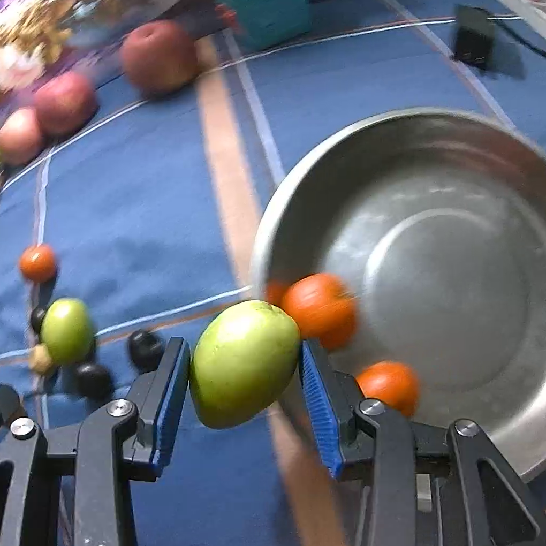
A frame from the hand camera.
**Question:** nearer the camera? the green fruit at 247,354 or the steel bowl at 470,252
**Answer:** The green fruit.

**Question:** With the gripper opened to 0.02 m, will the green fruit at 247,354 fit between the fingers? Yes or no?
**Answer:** No.

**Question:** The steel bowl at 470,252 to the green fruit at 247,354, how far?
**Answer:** About 0.160 m.

